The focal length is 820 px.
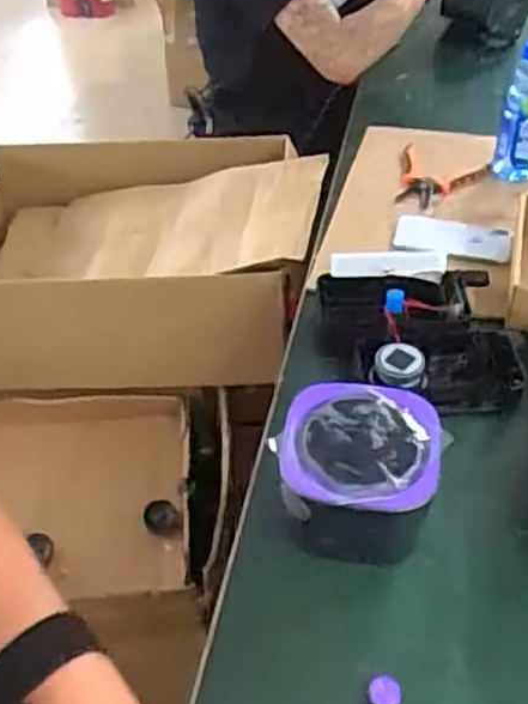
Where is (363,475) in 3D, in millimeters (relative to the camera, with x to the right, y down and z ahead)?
(87, 108, 729)

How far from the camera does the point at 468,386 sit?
0.938m

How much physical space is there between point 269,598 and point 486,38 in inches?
56.38

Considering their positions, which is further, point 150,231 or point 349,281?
point 150,231

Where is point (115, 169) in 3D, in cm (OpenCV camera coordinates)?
(-27.2, -33.5, 147.6)

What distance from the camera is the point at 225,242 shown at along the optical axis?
4.608 ft

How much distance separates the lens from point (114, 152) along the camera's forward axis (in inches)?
57.95

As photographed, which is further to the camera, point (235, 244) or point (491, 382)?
point (235, 244)

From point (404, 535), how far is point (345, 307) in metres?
0.367

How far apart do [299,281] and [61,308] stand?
35.8 centimetres

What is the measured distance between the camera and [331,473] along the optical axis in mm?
731

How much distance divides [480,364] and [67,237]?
33.40 inches

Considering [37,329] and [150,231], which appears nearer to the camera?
[37,329]

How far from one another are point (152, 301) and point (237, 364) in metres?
0.159

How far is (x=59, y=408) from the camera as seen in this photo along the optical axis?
1309 mm

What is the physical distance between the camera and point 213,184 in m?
1.419

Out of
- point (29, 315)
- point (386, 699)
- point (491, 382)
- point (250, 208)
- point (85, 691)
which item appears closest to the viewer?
point (85, 691)

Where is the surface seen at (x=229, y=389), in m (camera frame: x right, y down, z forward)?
(-0.055, 0.059, 1.306)

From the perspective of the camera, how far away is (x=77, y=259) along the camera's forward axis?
1.498 metres

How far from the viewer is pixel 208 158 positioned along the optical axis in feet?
4.687

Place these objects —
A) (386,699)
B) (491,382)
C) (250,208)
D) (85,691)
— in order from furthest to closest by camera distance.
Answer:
(250,208) → (491,382) → (386,699) → (85,691)

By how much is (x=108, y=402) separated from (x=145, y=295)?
221 millimetres

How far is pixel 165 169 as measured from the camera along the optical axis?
4.764 feet
